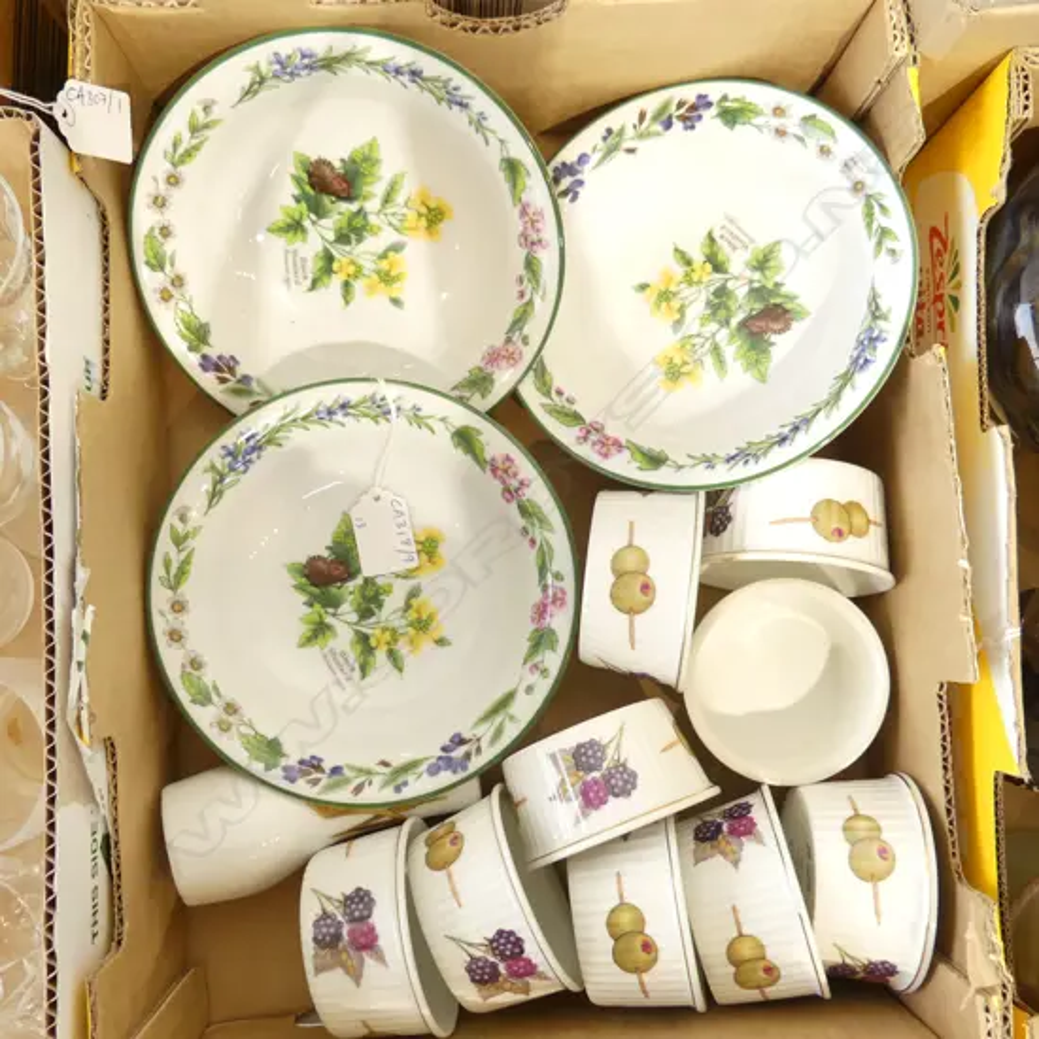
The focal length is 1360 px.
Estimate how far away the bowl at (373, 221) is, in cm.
54.2
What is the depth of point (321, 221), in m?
0.519
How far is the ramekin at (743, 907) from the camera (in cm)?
53.4
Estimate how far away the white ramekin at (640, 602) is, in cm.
54.4
